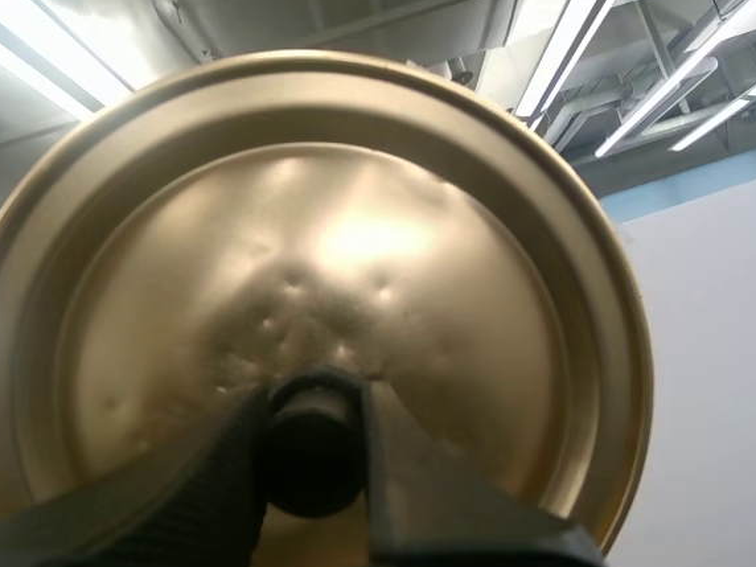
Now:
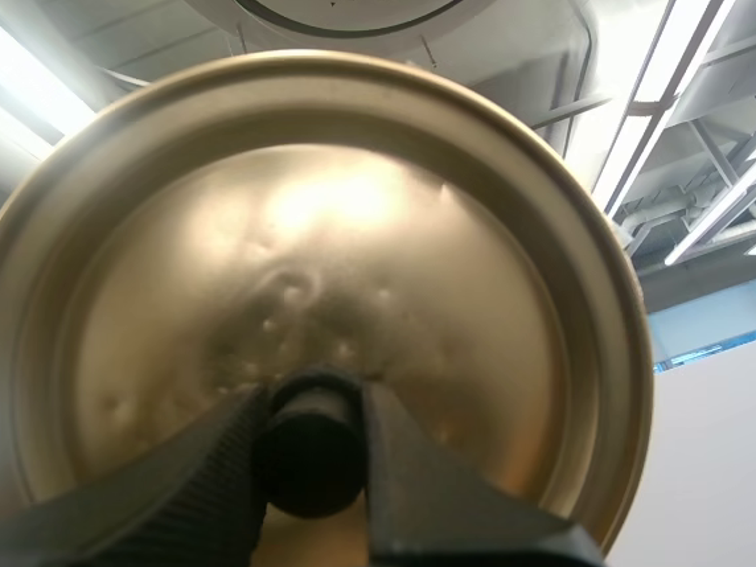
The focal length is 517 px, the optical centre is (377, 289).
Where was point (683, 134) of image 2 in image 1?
[629, 17]
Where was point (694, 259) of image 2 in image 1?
[622, 153]
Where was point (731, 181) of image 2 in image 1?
[667, 73]
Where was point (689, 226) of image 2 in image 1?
[622, 118]
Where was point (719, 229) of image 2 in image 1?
[649, 123]
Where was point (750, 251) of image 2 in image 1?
[673, 147]
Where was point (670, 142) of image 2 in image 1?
[615, 25]
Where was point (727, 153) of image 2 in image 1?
[668, 43]
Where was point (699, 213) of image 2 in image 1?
[633, 105]
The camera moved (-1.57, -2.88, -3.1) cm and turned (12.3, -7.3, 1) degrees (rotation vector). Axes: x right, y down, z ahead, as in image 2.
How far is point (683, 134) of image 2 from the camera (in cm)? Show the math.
Same point in image 1: (629, 17)
Lens distortion: small
Corrected for the turn = (629, 17) rotated by (-12.3, 7.3, -1) degrees = (686, 128)
Disparity in y = 128 − 134 = -6 px, too small to triangulate
Estimated depth ≈ 284.7 cm
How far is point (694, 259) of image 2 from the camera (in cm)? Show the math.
Same point in image 1: (622, 153)
Lens distortion: small
Corrected for the turn = (622, 153) rotated by (-12.3, 7.3, -1) degrees = (696, 257)
Disparity in x = 696 − 694 = 2 px, too small to triangulate
Estimated depth ≈ 402.1 cm
